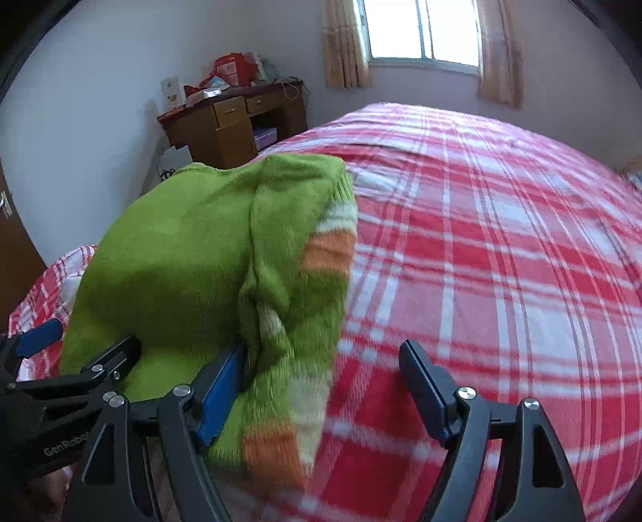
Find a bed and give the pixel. (502, 249)
